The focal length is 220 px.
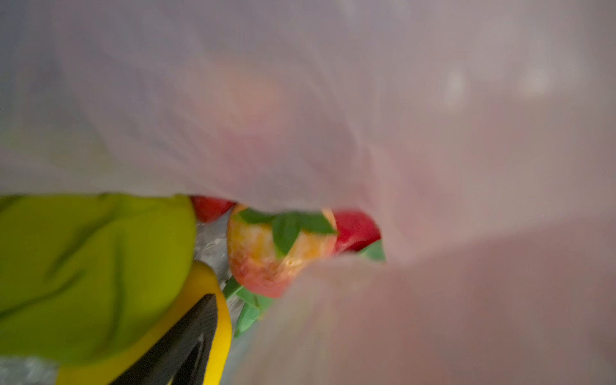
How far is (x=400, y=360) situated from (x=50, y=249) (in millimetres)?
158

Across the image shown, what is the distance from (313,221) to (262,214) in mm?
30

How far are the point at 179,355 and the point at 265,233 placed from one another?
0.059m

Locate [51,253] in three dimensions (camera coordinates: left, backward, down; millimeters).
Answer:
(73, -61, 17)

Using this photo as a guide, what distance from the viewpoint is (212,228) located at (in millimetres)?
135

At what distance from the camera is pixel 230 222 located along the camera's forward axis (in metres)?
0.121

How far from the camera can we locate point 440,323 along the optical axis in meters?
0.145

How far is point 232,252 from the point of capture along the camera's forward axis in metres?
0.121

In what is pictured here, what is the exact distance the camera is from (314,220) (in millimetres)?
127

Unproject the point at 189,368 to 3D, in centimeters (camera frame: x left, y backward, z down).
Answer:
(4.3, -7.9, 6.2)

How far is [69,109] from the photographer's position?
0.077 meters

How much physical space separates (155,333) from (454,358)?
10.2cm

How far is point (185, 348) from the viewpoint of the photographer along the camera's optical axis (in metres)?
0.071

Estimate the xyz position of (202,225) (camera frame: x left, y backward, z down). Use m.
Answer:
(0.062, -0.129, 0.021)

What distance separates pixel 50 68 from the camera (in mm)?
72
